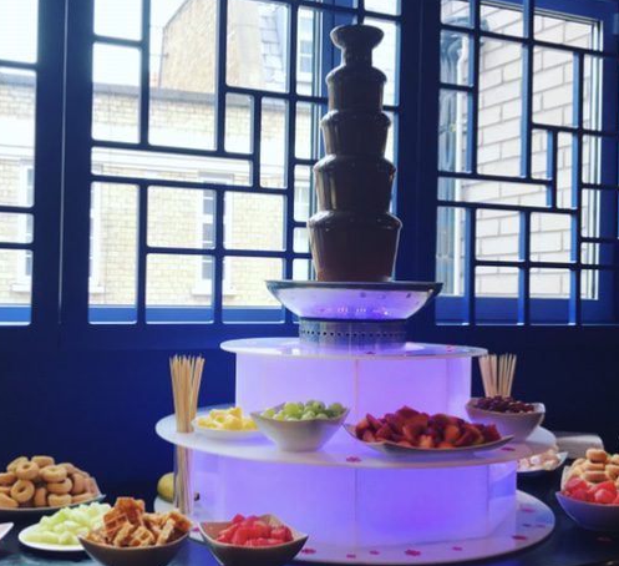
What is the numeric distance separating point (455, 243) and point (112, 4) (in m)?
1.36

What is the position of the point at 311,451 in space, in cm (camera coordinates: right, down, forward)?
(0, 34, 175)

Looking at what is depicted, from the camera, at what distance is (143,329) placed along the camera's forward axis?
92.4 inches

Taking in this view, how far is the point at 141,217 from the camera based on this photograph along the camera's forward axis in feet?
7.81

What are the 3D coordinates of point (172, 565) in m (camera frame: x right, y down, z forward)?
(-0.26, 0.53, 1.63)

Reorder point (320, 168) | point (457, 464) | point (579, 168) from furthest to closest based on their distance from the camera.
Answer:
point (579, 168), point (320, 168), point (457, 464)

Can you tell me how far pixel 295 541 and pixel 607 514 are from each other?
2.42ft

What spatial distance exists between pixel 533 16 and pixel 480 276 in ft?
3.02

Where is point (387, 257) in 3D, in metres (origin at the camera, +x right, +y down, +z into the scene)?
(0.18, -0.06, 2.04)

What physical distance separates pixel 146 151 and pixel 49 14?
17.0 inches

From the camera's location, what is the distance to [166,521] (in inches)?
63.9

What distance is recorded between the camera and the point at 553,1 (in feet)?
10.4

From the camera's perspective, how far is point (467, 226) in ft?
9.34

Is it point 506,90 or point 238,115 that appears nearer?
point 238,115

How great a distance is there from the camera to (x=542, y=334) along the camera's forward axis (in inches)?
115

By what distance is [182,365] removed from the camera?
194cm

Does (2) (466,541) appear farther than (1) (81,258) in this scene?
No

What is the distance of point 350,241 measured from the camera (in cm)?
199

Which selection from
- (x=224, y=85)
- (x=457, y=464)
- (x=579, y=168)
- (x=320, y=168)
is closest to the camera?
(x=457, y=464)

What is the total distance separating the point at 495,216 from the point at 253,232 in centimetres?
99

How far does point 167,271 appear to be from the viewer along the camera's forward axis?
2.54 m

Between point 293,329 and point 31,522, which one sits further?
point 293,329

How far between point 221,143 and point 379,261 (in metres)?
0.70
